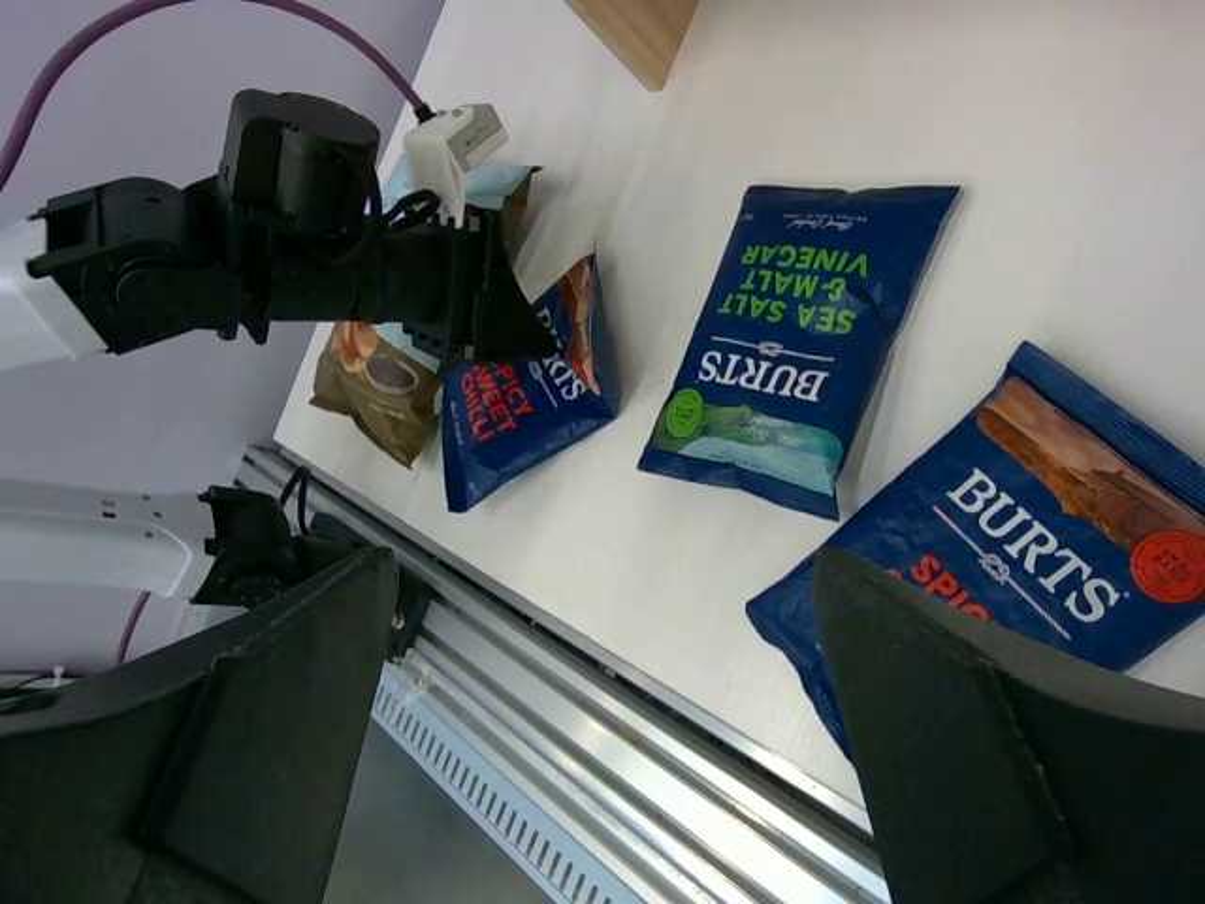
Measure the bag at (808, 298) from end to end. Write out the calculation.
Real size ≈ 18.1 cm
Opposite edges: (740, 487), (847, 193)
Size in pixels = sqrt((847 - 740)^2 + (487 - 193)^2) = 313 px
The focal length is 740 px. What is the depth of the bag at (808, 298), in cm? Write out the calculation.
Distance from the camera = focal length * real size / size in pixels = 740 * 18.1 / 313 = 42.8 cm
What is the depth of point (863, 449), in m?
0.399
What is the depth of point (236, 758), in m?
0.085
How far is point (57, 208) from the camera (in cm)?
36.2
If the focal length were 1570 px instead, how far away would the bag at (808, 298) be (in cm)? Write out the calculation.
Distance from the camera = focal length * real size / size in pixels = 1570 * 18.1 / 313 = 90.8 cm
